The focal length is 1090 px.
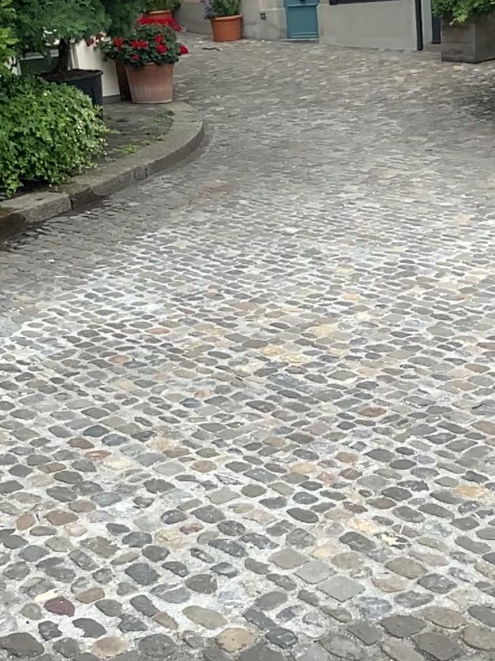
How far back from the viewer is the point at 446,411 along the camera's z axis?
391 cm

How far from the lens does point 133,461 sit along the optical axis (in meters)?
3.67

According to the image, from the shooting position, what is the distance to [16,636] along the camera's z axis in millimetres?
2696

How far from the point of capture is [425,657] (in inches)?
98.1

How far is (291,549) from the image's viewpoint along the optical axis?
303 centimetres

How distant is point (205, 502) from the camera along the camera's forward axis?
334 centimetres

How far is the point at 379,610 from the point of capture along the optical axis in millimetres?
2694

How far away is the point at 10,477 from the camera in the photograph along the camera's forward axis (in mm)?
3621

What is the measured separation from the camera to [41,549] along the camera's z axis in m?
3.13
